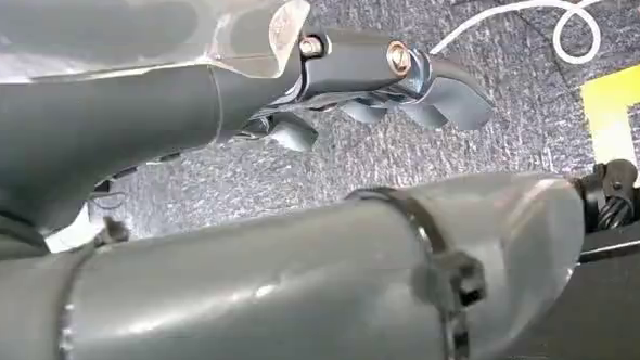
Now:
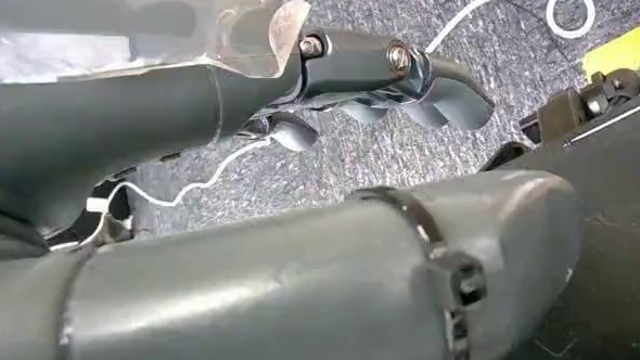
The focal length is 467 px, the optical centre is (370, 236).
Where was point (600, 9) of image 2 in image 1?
[605, 39]
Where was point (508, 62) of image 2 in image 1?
[509, 76]
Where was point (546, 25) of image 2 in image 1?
[551, 46]
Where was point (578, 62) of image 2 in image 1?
[577, 89]
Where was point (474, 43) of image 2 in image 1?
[479, 52]
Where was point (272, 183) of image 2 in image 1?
[259, 159]
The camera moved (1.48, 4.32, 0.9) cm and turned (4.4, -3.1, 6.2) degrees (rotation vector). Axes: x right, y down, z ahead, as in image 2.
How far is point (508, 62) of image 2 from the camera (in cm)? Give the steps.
In image 1: (509, 76)
Lens distortion: small
Without the rotation = (509, 76) rotated by (-4.4, 3.1, -6.2) degrees = (517, 98)
Disparity in y = 98 - 62 = 36 px
Pixels from centre = 98 - 236 = -138 px
Depth = (focal length * move down - pixels from centre * move ahead) / disparity = (467 * 4.32 - (-138) * 0.9) / 36 = (2017.44 - (-124.2)) / 36 = 2141.64 / 36 = 59.5 cm
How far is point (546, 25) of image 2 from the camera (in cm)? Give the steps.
In image 1: (551, 46)
Lens distortion: small
Without the rotation = (551, 46) rotated by (-4.4, 3.1, -6.2) degrees = (555, 64)
Disparity in y = 64 - 25 = 39 px
Pixels from centre = 64 - 236 = -172 px
Depth = (focal length * move down - pixels from centre * move ahead) / disparity = (467 * 4.32 - (-172) * 0.9) / 39 = (2017.44 - (-154.8)) / 39 = 2172.24 / 39 = 55.7 cm
